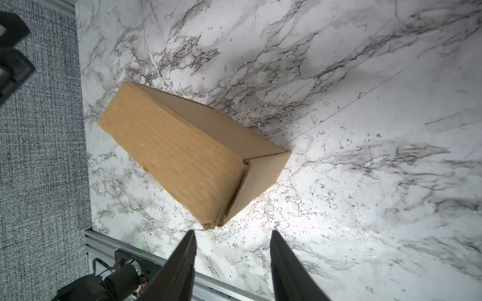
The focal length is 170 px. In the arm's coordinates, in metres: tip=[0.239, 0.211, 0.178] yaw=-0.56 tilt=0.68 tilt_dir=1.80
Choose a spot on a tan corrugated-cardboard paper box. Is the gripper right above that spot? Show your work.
Tan corrugated-cardboard paper box: pixel (215, 164)
Spot straight below the gripper: (294, 184)
Error right in the picture: about -0.021 m
Error up in the picture: about 0.039 m
Picture right, in the arm's axes = (cos(yaw), sin(yaw)) = (cos(-0.56), sin(-0.56)) = (0.847, -0.531)
Picture up, in the arm's axes = (-sin(yaw), cos(yaw)) = (0.531, 0.847)
Move = error right * picture right + error up * picture up = -0.021 * (0.847, -0.531) + 0.039 * (0.531, 0.847) = (0.003, 0.044) m
New position = tip + move = (0.239, 0.211) + (0.003, 0.044) = (0.242, 0.255) m
Length of the move = sqrt(0.003^2 + 0.044^2) = 0.044 m
Lined up (within 0.02 m)? 0.044 >= 0.02, so no
